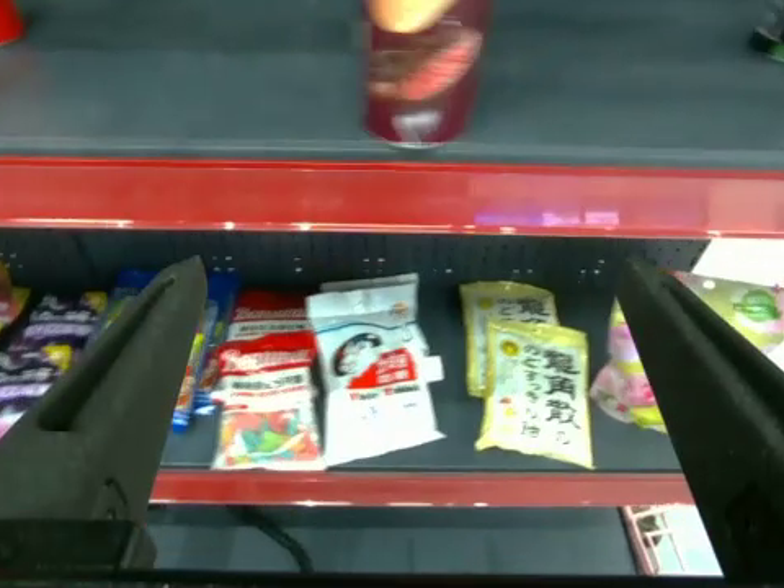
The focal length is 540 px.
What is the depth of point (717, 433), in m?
0.089
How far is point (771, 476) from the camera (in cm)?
7.6
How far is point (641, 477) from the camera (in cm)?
61.9
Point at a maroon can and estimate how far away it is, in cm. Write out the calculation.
Location: (425, 31)
Edge pixels: (366, 74), (476, 74)
Size in pixels = 476 - 366 = 110 px
True size ≈ 5.8 cm
Distance from the camera = focal length × true size / size in pixels = 540 × 5.8 / 110 = 28.5 cm
